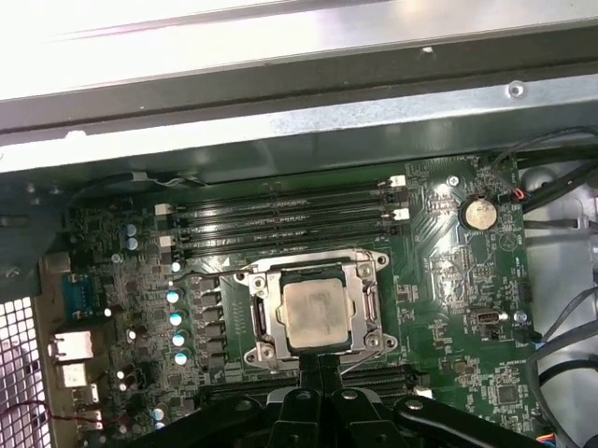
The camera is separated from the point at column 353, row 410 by 11 cm.
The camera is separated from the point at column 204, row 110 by 10 cm.
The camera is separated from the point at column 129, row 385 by 24 cm.
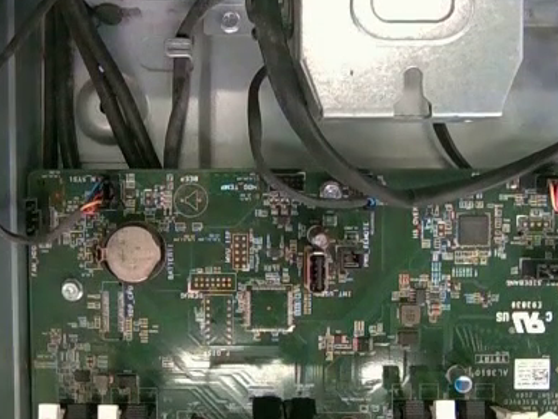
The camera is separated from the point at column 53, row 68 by 21 cm.
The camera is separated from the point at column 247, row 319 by 21 cm.
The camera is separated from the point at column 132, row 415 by 20 cm.
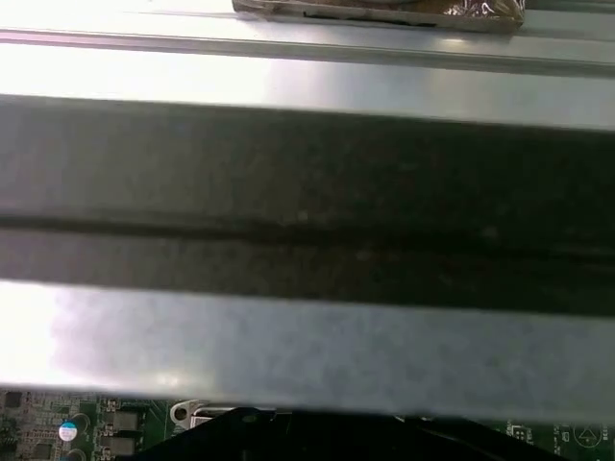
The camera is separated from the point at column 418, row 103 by 21 cm.
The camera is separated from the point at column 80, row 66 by 21 cm.
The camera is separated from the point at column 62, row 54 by 21 cm.
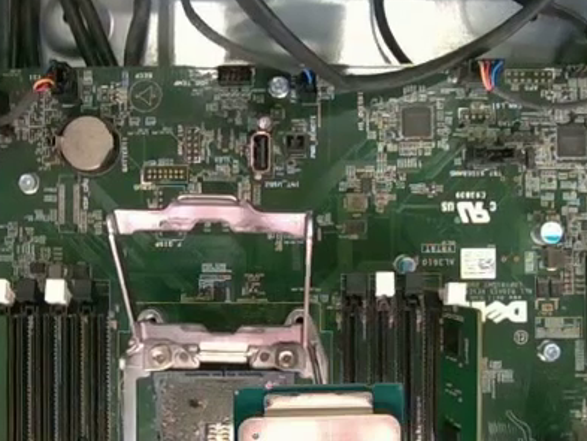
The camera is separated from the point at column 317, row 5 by 24 cm.
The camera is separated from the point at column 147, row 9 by 24 cm.
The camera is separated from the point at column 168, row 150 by 22 cm.
